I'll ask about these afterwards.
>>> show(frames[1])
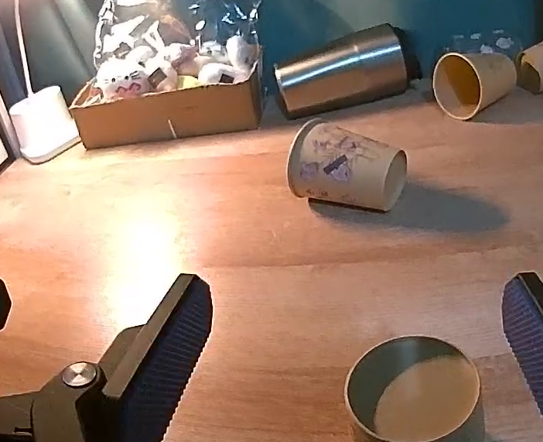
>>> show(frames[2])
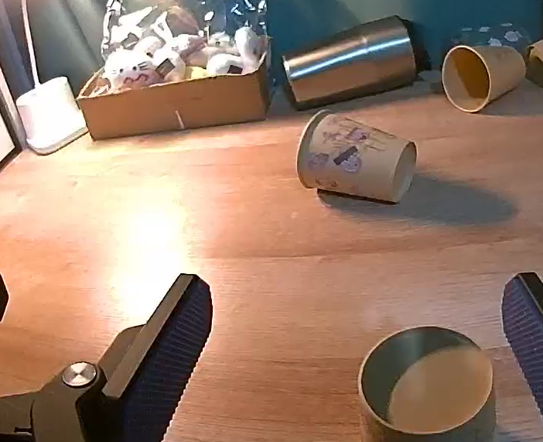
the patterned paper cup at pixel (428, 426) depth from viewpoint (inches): 6.2
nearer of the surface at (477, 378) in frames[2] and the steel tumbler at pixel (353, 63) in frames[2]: surface at (477, 378) in frames[2]
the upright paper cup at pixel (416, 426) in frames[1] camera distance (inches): 6.4
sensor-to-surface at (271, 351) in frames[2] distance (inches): 12.0
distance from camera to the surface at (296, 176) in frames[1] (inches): 15.6
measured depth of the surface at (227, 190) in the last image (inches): 18.3
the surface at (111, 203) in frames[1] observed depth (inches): 19.8
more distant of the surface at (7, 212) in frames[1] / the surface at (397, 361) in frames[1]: surface at (7, 212) in frames[1]
